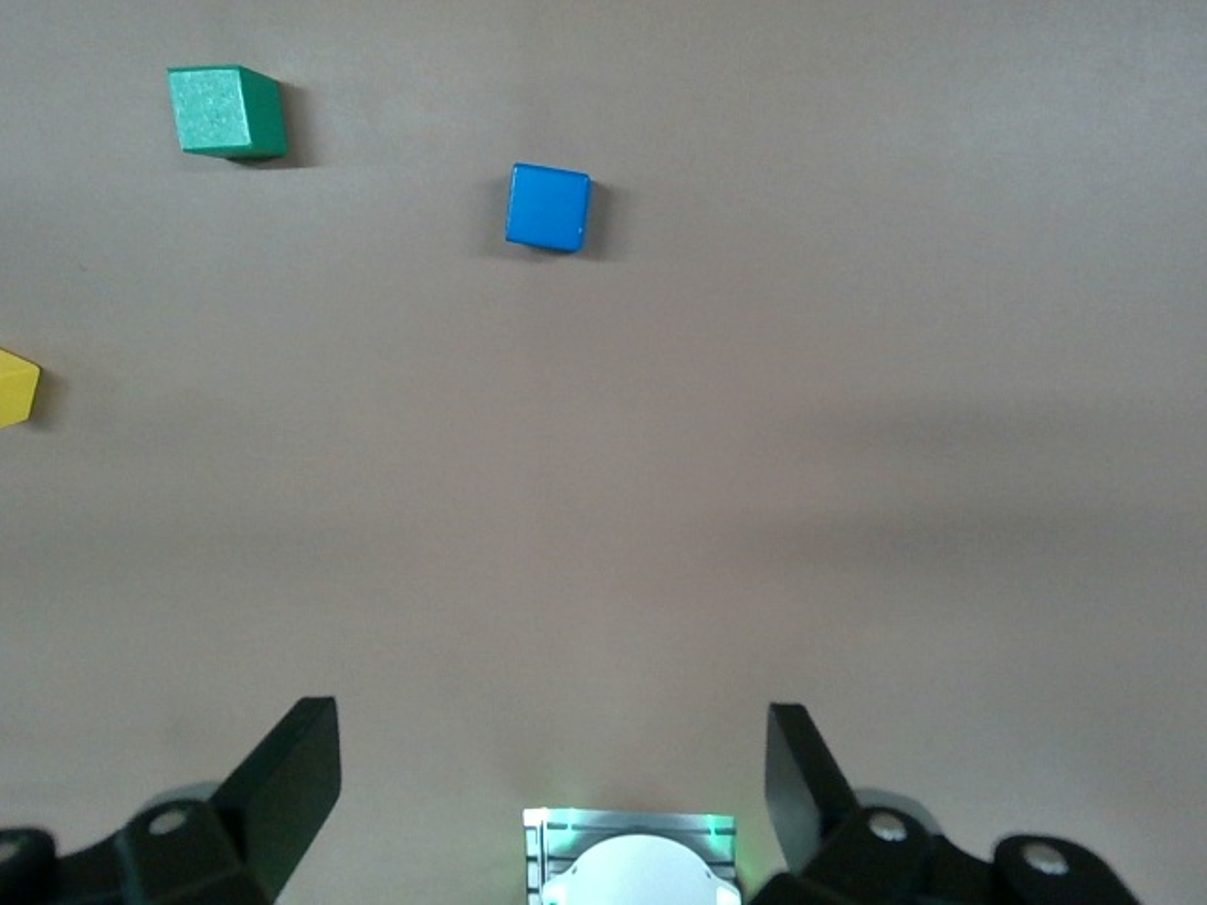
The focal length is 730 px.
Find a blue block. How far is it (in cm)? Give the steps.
Position in the image: (547, 212)
Opposite edges: (510, 202), (587, 213)
Apparent span = sqrt((587 - 510)^2 + (213 - 202)^2) = 78 px
Real span ≈ 5.1 cm
Depth = focal length * real span / apparent span = 730 * 5.1 / 78 = 47.7 cm
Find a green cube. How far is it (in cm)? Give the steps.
Position in the image: (223, 104)
Opposite edges: (176, 115), (281, 109)
Apparent span = sqrt((281 - 176)^2 + (115 - 109)^2) = 105 px
Real span ≈ 6.6 cm
Depth = focal length * real span / apparent span = 730 * 6.6 / 105 = 45.9 cm
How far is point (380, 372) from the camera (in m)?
0.57
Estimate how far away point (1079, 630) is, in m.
0.61
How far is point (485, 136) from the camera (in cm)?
51.2
